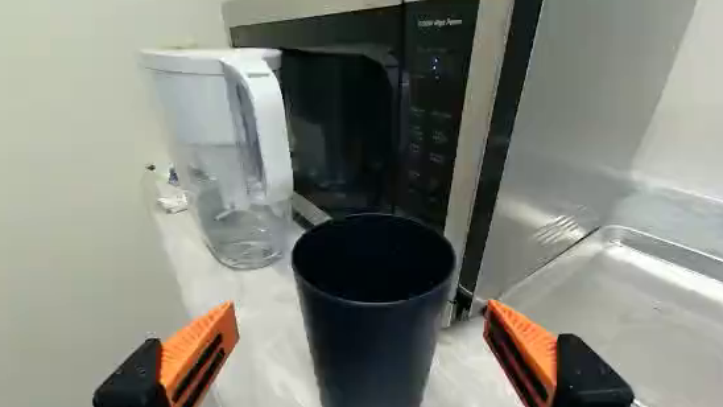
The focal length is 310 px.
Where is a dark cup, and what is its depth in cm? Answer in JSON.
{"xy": [372, 365], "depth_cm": 15.8}
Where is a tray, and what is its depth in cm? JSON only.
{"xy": [662, 292], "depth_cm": 37.8}
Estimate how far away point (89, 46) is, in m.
0.542
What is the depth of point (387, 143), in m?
0.285
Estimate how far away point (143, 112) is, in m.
0.628
